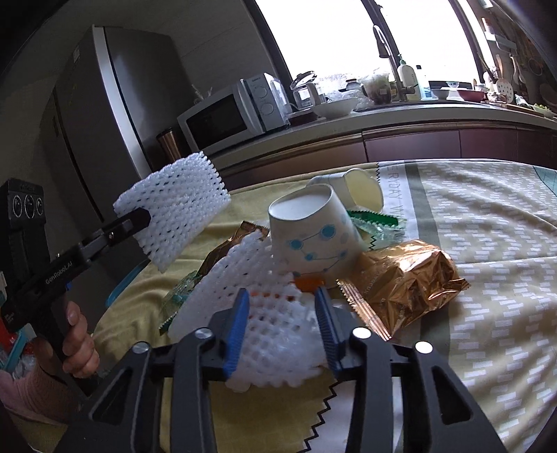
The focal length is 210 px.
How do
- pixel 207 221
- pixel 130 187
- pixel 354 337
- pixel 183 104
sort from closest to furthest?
1. pixel 354 337
2. pixel 207 221
3. pixel 130 187
4. pixel 183 104

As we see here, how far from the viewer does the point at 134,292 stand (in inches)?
11.17

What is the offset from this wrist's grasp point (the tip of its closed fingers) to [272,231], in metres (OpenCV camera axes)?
(-0.007, -0.044, 0.028)

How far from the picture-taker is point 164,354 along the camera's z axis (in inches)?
2.69

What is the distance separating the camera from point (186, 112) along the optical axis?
751 mm

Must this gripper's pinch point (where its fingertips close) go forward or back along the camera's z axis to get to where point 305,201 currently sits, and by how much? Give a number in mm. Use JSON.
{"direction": "forward", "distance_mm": 27}

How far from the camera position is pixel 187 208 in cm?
18.7

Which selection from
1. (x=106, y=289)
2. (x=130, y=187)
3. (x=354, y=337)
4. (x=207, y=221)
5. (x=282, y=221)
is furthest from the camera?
(x=106, y=289)

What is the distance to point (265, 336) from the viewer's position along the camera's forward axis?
0.121 m

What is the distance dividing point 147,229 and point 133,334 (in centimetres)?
15.3

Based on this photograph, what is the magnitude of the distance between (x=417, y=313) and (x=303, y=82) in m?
1.085

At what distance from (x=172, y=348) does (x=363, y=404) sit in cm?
7.3

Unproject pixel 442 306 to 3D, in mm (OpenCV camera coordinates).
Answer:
(119, 48, 118)

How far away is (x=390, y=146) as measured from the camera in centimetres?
52.1

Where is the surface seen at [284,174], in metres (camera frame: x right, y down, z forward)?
(0.015, -0.213, 0.651)

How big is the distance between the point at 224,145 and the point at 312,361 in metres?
0.886

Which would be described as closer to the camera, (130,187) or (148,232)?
(148,232)

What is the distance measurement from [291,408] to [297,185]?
1.200 feet

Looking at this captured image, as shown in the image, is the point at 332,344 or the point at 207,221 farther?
the point at 207,221

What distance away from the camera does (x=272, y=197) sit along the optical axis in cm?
39.6

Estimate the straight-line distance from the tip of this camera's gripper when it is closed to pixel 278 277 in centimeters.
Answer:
2.2

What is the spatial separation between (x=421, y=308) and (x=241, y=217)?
313mm

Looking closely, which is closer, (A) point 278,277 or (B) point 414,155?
(A) point 278,277

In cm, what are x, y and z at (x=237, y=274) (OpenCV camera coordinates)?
(-3.1, 2.4, 15.4)

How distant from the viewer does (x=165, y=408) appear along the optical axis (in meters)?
0.117

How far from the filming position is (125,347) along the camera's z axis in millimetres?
189

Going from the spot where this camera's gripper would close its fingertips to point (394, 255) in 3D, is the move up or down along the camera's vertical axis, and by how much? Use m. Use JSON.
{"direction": "up", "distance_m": 0.026}
